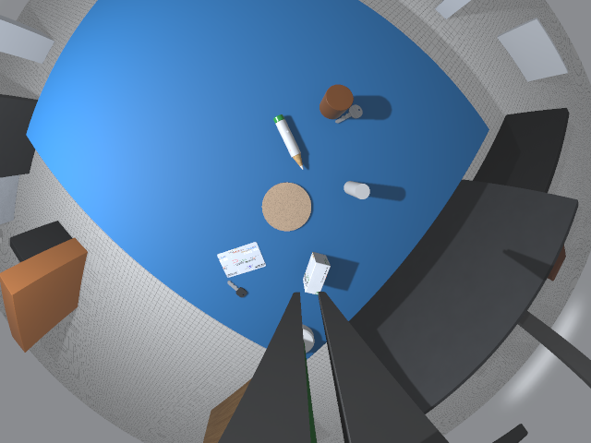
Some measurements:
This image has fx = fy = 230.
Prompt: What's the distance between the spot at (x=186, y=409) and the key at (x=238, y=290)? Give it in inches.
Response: 88.0

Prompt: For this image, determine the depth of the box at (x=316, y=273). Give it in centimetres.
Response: 39.7

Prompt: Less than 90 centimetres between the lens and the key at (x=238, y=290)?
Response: Yes

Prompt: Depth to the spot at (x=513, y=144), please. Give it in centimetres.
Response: 91.2

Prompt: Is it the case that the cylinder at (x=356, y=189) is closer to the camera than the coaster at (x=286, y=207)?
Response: Yes

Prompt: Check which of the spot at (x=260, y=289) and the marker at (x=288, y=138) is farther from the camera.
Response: spot at (x=260, y=289)

